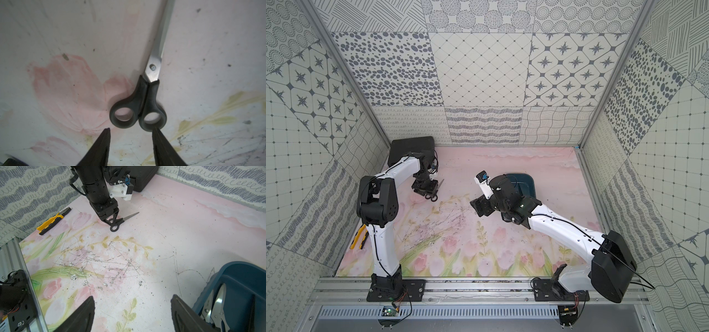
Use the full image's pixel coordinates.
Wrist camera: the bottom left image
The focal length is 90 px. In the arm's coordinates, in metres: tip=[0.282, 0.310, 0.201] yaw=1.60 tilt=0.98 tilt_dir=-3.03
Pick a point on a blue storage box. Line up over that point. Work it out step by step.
Blue storage box: at (237, 265)
Where the gripper would land: (140, 301)
Gap right in the image ≈ 0.223 m
Gap up in the image ≈ 0.068 m
Image right, in the arm's axes = (cos(yaw), sin(yaw)) = (cos(1.60), sin(1.60)) = (-0.029, 1.000)
Image up, in the arm's axes = (-sin(yaw), cos(yaw)) = (-1.000, -0.029)
Move = gap right × image right + gap up × image up = 0.223 × (-0.029, 1.000) + 0.068 × (-1.000, -0.029) = (-0.074, 0.221) m
New position = tip + move = (0.282, 0.310) + (-0.074, 0.221) = (0.208, 0.531) m
Distance to move = √((-0.074)² + 0.221²) = 0.233 m
Lined up already (within 0.02 m)? 0.233 ≥ 0.02, so no
